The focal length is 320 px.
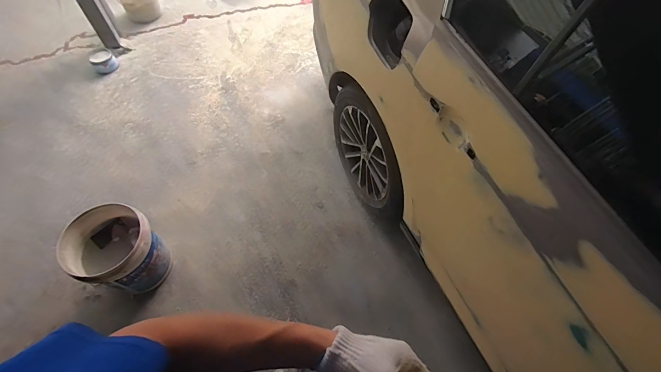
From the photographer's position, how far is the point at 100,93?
2107 mm

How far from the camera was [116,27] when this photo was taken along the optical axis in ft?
7.34

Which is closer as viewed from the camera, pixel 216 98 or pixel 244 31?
pixel 216 98

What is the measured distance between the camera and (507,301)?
3.054 ft

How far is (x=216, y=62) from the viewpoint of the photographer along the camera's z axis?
2.31 meters

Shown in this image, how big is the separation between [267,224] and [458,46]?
1193 millimetres

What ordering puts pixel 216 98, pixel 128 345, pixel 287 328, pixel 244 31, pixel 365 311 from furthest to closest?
pixel 244 31
pixel 216 98
pixel 365 311
pixel 287 328
pixel 128 345

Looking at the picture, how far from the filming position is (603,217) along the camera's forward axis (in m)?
0.60

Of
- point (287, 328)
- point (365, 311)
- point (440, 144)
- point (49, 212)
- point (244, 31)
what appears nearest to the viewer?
point (287, 328)

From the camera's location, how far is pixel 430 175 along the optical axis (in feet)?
3.61

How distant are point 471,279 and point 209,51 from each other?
91.08 inches

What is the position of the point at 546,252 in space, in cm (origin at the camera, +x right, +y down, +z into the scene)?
(47.0, 14.5, 69.3)

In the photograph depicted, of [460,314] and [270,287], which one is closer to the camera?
[460,314]

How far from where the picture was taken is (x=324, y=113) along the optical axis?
2.00 m

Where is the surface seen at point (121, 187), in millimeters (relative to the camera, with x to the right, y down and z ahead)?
(-1148, 8, 1744)

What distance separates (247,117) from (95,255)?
1.11 m

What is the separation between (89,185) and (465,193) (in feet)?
6.22

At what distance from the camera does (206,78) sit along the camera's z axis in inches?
86.08

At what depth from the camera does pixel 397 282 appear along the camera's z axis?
4.902 ft

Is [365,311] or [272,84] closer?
[365,311]

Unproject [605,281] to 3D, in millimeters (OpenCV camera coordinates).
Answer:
(538, 186, 622)

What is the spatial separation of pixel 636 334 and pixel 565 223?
0.23m

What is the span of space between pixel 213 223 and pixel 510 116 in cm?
141.3
